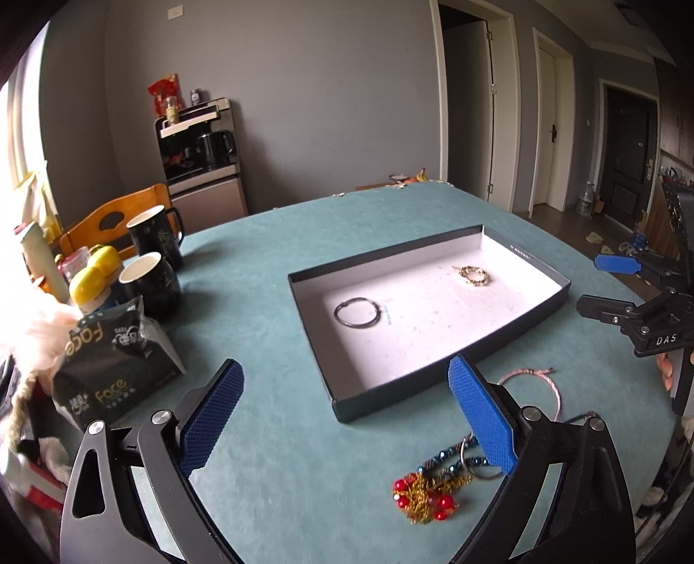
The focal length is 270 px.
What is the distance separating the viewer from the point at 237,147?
3.887 feet

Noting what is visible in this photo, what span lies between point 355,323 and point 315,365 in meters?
0.064

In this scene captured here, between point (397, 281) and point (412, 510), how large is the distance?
257mm

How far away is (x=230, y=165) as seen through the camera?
0.976m

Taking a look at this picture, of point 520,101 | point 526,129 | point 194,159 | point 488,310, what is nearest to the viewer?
point 488,310

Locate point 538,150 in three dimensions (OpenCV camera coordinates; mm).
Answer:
(1858, -1324, 1847)

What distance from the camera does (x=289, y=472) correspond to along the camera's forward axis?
160 mm

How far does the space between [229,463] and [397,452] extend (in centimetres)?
13.2

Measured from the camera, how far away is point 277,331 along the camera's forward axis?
0.284 meters

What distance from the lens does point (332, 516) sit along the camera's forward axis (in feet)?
0.430

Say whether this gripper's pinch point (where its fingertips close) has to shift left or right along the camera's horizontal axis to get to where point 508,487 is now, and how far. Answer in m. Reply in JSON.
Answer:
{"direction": "right", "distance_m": 0.037}

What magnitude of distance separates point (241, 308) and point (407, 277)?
0.214m

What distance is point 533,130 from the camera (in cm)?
170.6

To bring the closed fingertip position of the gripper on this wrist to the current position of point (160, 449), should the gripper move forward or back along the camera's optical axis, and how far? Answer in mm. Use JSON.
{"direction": "back", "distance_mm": 81}

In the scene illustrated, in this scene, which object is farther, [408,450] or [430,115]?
[430,115]

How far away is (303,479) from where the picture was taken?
0.156 m

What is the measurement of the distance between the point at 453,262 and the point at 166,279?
0.393 metres

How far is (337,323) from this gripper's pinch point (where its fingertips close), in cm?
15.1

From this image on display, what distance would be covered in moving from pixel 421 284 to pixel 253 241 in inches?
12.61

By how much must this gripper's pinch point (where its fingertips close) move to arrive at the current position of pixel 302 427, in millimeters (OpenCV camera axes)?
(-36, 78, 61)

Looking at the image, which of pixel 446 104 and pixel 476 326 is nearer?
pixel 476 326

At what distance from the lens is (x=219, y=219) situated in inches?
40.47

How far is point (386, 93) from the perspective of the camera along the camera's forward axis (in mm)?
1263

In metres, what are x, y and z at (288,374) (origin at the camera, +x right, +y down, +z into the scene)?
(-0.055, 0.081, 0.236)

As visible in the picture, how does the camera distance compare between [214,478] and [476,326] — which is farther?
[476,326]

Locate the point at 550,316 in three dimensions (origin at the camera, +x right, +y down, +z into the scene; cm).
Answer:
(24.5, 3.5, 25.2)

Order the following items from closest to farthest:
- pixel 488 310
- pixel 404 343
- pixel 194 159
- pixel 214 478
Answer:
pixel 214 478, pixel 404 343, pixel 488 310, pixel 194 159
